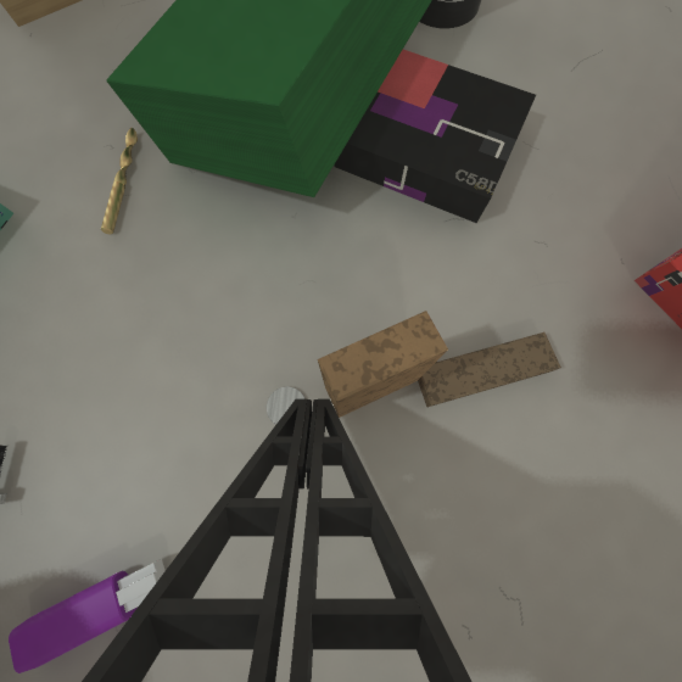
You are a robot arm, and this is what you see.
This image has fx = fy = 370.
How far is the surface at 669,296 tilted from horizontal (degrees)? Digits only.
69
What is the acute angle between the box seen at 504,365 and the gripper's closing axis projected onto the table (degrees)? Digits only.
16
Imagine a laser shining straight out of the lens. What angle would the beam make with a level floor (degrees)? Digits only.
73
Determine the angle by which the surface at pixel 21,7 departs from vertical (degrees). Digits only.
0
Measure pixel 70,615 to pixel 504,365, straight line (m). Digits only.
0.199
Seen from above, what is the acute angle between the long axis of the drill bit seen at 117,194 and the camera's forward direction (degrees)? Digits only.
4
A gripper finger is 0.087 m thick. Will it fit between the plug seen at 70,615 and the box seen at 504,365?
yes
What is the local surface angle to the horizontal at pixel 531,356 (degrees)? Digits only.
0
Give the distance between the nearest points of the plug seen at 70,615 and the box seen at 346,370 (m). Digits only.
0.092
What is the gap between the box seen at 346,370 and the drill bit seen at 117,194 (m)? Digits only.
0.140
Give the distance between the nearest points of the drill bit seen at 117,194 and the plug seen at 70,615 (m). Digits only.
0.159
